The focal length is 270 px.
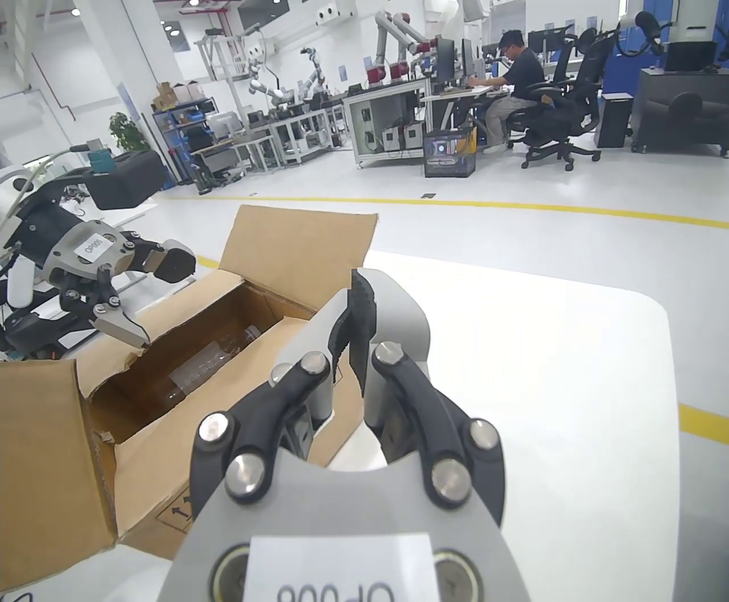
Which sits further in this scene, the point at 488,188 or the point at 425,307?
the point at 488,188

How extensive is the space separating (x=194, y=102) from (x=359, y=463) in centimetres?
695.5

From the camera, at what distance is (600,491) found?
0.818 feet

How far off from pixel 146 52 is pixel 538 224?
22.677ft

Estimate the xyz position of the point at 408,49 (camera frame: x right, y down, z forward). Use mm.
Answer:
(639, -2707, 2837)

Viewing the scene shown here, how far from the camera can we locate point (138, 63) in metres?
4.524

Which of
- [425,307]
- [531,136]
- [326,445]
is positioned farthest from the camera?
[531,136]

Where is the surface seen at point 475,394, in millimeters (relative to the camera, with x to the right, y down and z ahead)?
(167, 134, 362)

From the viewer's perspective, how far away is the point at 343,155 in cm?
466.7

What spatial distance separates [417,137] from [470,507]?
377.4cm

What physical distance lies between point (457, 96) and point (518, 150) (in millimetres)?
1102

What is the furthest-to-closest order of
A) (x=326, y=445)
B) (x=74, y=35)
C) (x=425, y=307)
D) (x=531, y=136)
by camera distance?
(x=74, y=35), (x=531, y=136), (x=425, y=307), (x=326, y=445)

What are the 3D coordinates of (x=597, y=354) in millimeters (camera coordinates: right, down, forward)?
(345, 82, 358)

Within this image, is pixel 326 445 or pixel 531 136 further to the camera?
pixel 531 136

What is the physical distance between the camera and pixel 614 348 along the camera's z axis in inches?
14.07

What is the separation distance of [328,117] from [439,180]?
3476mm

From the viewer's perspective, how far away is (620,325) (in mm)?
381

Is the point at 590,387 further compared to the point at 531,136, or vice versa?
the point at 531,136

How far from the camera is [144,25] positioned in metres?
4.390

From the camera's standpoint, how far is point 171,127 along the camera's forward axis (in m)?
5.091

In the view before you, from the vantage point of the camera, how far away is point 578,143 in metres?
2.647

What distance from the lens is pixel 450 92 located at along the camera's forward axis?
2620 millimetres

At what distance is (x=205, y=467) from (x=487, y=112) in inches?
152.68
